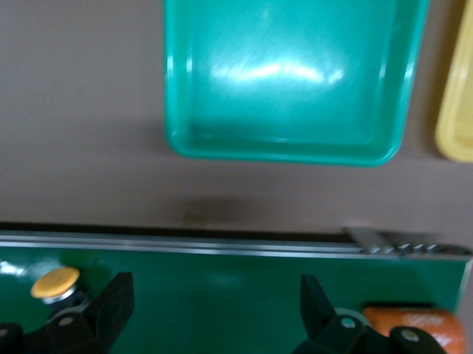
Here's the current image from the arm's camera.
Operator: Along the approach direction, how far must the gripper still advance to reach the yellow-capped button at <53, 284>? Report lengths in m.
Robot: 0.112 meters
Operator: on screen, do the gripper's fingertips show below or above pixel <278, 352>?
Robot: Above
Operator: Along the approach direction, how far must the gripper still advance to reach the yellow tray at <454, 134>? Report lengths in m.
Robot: 0.142 meters
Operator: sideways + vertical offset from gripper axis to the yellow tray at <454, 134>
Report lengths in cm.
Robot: 23.8 centimeters right, 8.9 centimeters up
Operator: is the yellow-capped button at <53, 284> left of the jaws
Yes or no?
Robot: Yes
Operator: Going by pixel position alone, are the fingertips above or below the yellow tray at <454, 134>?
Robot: Below
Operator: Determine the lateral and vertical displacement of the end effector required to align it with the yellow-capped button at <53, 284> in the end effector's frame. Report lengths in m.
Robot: 0.171 meters left, 0.059 meters down
